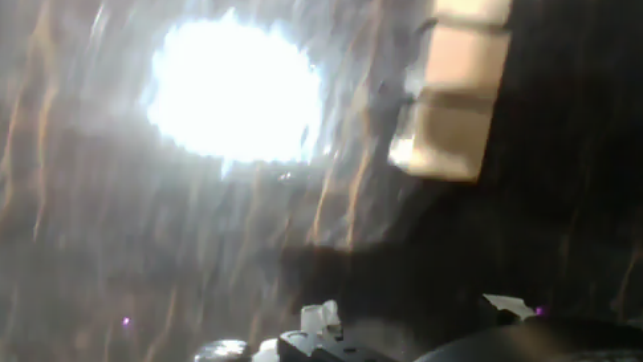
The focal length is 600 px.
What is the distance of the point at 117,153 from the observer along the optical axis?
0.267 meters

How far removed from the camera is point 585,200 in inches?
11.01

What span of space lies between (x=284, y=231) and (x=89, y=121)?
0.100 m

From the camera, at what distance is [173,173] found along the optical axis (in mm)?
269

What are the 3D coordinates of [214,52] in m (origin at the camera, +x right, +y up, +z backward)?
(-0.048, 0.057, -0.265)

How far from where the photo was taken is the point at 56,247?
0.270m

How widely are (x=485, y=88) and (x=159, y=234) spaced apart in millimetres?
156

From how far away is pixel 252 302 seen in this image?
0.277 metres

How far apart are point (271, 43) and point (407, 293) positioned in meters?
0.130

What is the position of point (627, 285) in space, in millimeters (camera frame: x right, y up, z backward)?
(142, -49, -285)

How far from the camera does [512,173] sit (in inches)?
10.89

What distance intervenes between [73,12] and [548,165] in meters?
0.222

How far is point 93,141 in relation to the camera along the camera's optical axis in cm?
26.6

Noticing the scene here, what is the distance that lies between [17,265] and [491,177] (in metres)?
0.219

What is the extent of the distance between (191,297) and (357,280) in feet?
0.252

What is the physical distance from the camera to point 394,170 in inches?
10.79

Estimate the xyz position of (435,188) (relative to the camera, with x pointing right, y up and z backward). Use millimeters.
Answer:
(52, -4, -275)

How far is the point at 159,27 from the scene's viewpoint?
10.36 inches
